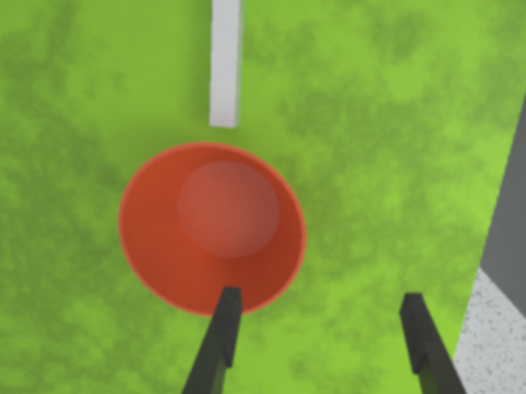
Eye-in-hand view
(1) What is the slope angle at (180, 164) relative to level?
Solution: 67 deg
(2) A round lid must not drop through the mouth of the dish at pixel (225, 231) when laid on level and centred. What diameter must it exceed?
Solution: 112 mm
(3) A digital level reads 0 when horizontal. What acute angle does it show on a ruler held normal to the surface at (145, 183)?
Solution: 19 deg
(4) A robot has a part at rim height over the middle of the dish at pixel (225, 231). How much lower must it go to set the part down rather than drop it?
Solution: 46 mm
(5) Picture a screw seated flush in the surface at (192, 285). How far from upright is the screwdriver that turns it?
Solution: 69 deg
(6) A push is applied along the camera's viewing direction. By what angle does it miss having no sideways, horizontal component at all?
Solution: 19 deg
